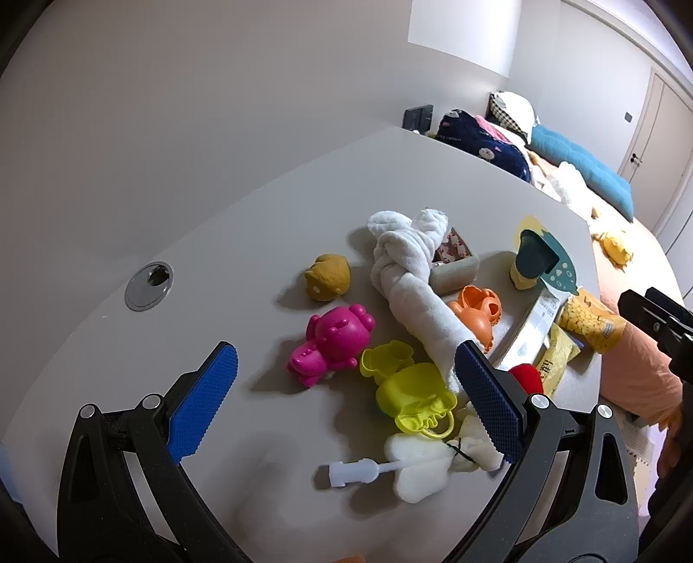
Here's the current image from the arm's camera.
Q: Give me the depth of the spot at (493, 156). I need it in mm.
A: 591
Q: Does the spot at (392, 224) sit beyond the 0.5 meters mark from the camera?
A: no
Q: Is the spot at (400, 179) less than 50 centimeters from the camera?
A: yes
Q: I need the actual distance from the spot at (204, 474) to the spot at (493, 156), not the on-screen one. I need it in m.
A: 0.816
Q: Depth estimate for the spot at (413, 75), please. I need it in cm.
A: 48.8
